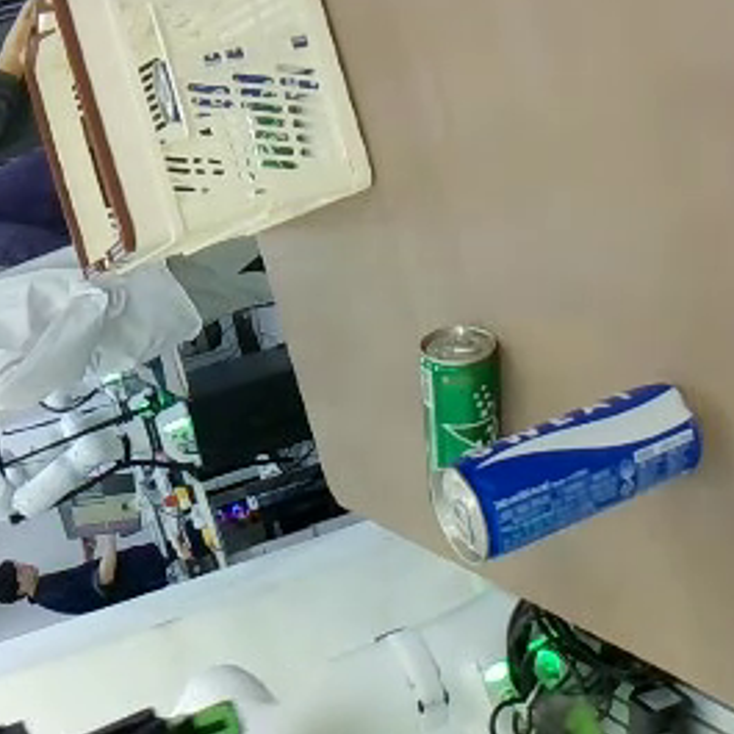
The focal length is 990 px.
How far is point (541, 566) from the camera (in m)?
0.701
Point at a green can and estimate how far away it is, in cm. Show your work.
Pixel: (458, 355)
Edges: (425, 399), (497, 393)
Apparent size = √((497 − 425)² + (399 − 393)²) = 72 px
Actual size ≈ 4.9 cm
Distance from the camera = focal length × actual size / apparent size = 990 × 4.9 / 72 = 67.4 cm
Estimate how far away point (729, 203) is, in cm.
39.9
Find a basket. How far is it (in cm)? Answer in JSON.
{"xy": [186, 78], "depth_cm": 70.9}
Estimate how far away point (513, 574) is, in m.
0.754
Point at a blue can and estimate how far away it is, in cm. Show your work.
Pixel: (594, 458)
Edges: (440, 523), (692, 415)
Apparent size = √((692 − 440)² + (523 − 415)²) = 274 px
Actual size ≈ 14.0 cm
Distance from the camera = focal length × actual size / apparent size = 990 × 14.0 / 274 = 50.6 cm
